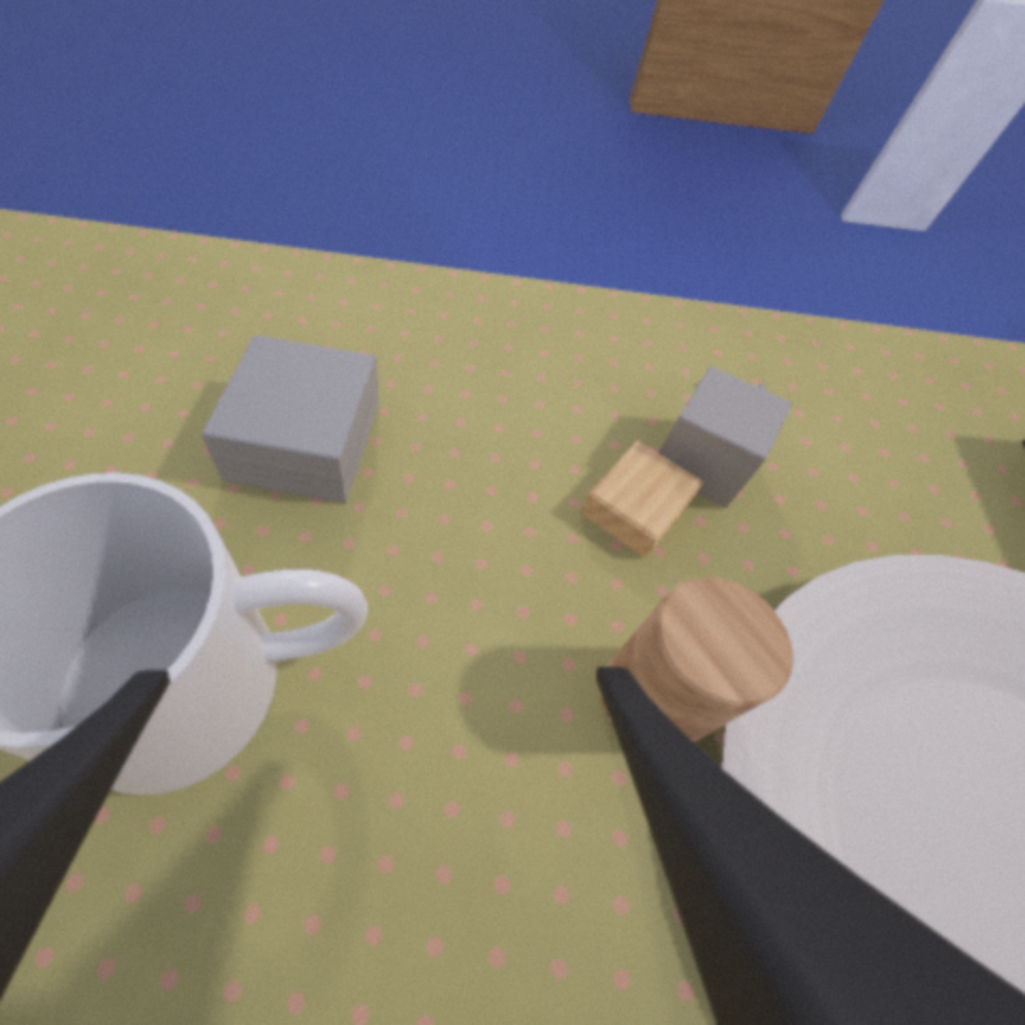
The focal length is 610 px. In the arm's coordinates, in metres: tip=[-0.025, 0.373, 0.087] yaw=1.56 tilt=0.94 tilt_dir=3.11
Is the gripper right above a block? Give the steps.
Block: at (641, 498)
Going straight down, the gripper lands at: (393, 761)
Offset right in the image ≈ 0.103 m
Offset up in the image ≈ 0.102 m
Image right, in the arm's axes = (cos(yaw), sin(yaw)) = (cos(1.56), sin(1.56)) = (0.011, 1.000)
Image up, in the arm's axes = (-sin(yaw), cos(yaw)) = (-1.000, 0.011)
Move = offset right * image right + offset up * image up = 0.103 * (0.011, 1.000) + 0.102 * (-1.000, 0.011) = (-0.101, 0.104) m
New position = tip + move = (-0.025, 0.373) + (-0.101, 0.104) = (-0.126, 0.477) m
Length of the move = sqrt((-0.101)^2 + 0.104^2) = 0.145 m
Lined up (within 0.02 m)? 0.145 >= 0.02, so no
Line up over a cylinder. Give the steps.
Cylinder: at (710, 654)
Going straight down, the gripper lands at: (393, 761)
Offset right in the image ≈ 0.091 m
Offset up in the image ≈ 0.017 m
Image right, in the arm's axes = (cos(yaw), sin(yaw)) = (cos(1.56), sin(1.56)) = (0.011, 1.000)
Image up, in the arm's axes = (-sin(yaw), cos(yaw)) = (-1.000, 0.011)
Move = offset right * image right + offset up * image up = 0.091 * (0.011, 1.000) + 0.017 * (-1.000, 0.011) = (-0.016, 0.091) m
New position = tip + move = (-0.025, 0.373) + (-0.016, 0.091) = (-0.041, 0.464) m
Length of the move = sqrt((-0.016)^2 + 0.091^2) = 0.092 m
Already lined up (within 0.02 m)? 0.092 >= 0.02, so no
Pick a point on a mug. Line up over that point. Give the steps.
Mug: at (105, 616)
Going straight down, the gripper lands at: (393, 761)
Offset right in the image ≈ -0.111 m
Offset up in the image ≈ 0.052 m
Image right, in the arm's axes = (cos(yaw), sin(yaw)) = (cos(1.56), sin(1.56)) = (0.011, 1.000)
Image up, in the arm's axes = (-sin(yaw), cos(yaw)) = (-1.000, 0.011)
Move = offset right * image right + offset up * image up = -0.111 * (0.011, 1.000) + 0.052 * (-1.000, 0.011) = (-0.053, -0.110) m
New position = tip + move = (-0.025, 0.373) + (-0.053, -0.110) = (-0.078, 0.263) m
Length of the move = sqrt((-0.053)^2 + (-0.110)^2) = 0.122 m
Already lined up (within 0.02 m)? 0.122 >= 0.02, so no
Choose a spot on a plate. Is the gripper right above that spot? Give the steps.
Plate: at (962, 761)
Going straight down, the gripper lands at: (393, 761)
Offset right in the image ≈ 0.205 m
Offset up in the image ≈ -0.001 m
Image right, in the arm's axes = (cos(yaw), sin(yaw)) = (cos(1.56), sin(1.56)) = (0.011, 1.000)
Image up, in the arm's axes = (-sin(yaw), cos(yaw)) = (-1.000, 0.011)
Move = offset right * image right + offset up * image up = 0.205 * (0.011, 1.000) + (-0.001) * (-1.000, 0.011) = (0.003, 0.205) m
New position = tip + move = (-0.025, 0.373) + (0.003, 0.205) = (-0.022, 0.578) m
Length of the move = sqrt(0.003^2 + 0.205^2) = 0.205 m
Lined up (within 0.02 m)? 0.205 >= 0.02, so no
